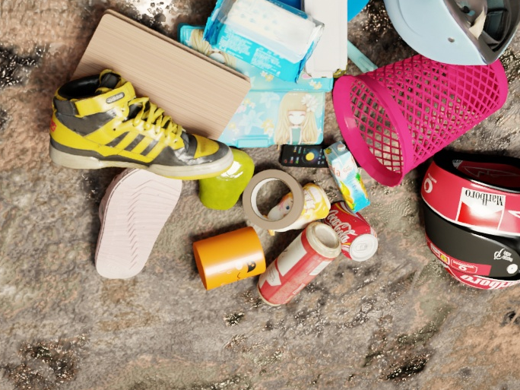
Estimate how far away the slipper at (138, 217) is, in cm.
101.6
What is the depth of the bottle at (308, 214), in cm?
113.1
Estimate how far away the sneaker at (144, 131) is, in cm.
89.9
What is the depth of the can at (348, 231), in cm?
116.5
